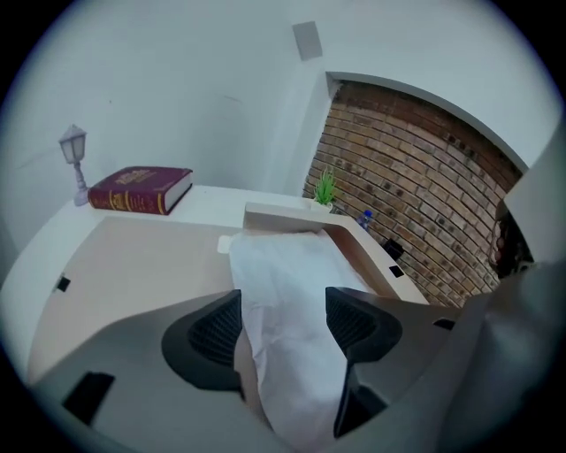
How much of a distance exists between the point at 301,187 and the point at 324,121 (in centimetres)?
45.6

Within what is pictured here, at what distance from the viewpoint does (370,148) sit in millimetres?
589

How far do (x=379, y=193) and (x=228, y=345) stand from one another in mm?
832

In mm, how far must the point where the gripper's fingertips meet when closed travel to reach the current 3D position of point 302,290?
56

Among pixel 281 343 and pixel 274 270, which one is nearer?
pixel 281 343

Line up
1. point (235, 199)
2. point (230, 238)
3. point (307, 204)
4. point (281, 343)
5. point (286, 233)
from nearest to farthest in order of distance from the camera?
point (281, 343) → point (230, 238) → point (286, 233) → point (235, 199) → point (307, 204)

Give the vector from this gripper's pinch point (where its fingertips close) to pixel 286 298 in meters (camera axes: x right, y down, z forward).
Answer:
(-0.005, 0.032, 0.035)

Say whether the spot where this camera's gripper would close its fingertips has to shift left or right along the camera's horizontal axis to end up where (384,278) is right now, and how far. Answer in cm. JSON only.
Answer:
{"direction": "right", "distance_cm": 12.9}

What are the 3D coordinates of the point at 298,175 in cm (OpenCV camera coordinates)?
(9.3, -33.0, 83.6)

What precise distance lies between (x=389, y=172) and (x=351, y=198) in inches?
10.08

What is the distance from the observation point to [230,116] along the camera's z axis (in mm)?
462

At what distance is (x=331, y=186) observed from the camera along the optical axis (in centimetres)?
31.3

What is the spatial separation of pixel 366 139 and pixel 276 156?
1.723 feet

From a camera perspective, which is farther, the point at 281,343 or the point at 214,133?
the point at 214,133

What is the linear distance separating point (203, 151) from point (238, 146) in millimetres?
172

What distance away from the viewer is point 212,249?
0.176 meters

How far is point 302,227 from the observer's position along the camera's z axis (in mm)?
241

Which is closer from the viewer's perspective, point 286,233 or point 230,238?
point 230,238

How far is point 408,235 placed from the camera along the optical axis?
0.577 meters

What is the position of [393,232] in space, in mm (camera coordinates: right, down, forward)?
(611, 34, 628)

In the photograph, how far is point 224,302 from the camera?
0.213ft

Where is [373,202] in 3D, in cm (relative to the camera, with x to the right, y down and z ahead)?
(50.2, -13.5, 66.3)

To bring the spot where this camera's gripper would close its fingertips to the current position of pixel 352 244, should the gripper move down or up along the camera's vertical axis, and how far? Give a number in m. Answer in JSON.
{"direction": "up", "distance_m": 0.022}

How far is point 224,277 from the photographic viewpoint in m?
0.147

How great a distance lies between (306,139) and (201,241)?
2.572ft

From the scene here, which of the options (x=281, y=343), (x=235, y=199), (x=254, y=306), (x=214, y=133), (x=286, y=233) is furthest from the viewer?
(x=214, y=133)

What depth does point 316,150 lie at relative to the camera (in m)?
0.787
